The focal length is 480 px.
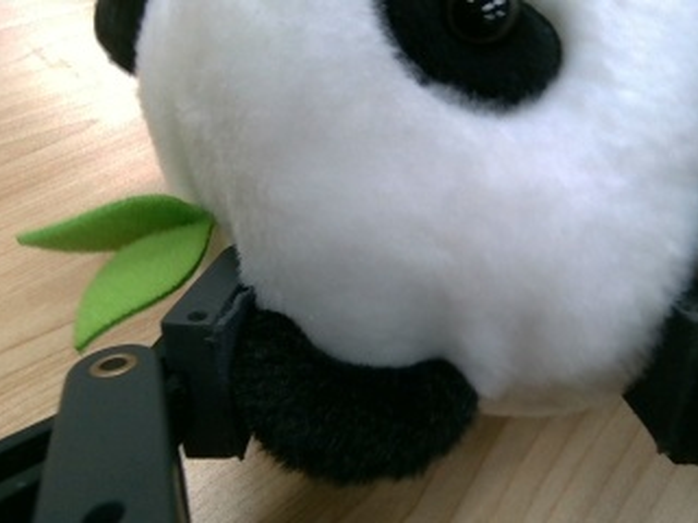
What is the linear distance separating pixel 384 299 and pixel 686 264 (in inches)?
1.72

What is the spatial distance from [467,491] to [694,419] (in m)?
0.07

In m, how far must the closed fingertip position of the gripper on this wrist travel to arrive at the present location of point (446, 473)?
0.05

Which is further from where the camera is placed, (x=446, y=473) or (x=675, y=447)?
(x=446, y=473)

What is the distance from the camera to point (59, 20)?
0.21 meters

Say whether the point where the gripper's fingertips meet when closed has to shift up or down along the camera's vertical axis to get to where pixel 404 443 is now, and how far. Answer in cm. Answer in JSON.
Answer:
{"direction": "down", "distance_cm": 2.4}

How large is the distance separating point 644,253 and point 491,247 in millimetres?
22

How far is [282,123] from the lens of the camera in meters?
0.06

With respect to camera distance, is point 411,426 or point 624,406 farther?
point 624,406

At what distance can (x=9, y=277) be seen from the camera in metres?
0.14

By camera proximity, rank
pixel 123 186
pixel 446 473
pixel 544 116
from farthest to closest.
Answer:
pixel 123 186
pixel 446 473
pixel 544 116

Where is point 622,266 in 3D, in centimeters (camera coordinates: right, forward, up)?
(3.8, 6.2, -0.1)

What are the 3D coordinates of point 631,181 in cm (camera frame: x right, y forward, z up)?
(3.8, 6.0, 1.1)

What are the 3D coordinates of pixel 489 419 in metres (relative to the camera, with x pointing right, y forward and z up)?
(0.039, 0.127, -0.043)

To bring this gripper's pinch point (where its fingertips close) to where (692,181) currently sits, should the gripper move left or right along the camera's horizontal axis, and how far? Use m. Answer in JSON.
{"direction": "right", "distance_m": 0.029}

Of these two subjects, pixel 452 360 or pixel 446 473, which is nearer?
pixel 452 360

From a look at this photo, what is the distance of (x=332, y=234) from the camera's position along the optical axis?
2.53 inches

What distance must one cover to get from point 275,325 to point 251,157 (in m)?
0.03

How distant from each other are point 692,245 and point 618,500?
8.7 centimetres

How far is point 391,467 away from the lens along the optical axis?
67mm

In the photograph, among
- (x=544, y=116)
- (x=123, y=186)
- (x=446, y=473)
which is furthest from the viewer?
(x=123, y=186)

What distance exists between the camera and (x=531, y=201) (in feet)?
0.20

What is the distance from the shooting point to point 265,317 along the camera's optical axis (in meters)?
0.08

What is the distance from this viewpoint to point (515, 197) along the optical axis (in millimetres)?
59

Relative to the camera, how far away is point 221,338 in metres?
0.07

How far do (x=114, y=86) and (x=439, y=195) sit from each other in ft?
0.57

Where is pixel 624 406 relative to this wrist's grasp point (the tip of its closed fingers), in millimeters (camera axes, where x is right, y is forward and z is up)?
(62, 21, -40)
